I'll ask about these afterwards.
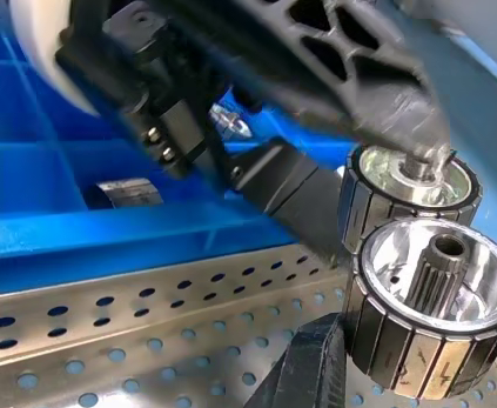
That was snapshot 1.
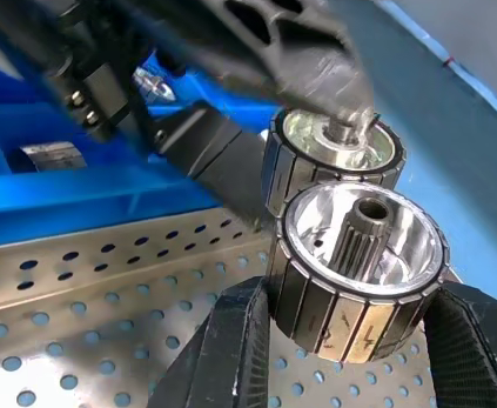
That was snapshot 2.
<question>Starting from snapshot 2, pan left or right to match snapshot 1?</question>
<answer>Left</answer>
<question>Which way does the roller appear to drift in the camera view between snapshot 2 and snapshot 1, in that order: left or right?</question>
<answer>Right</answer>
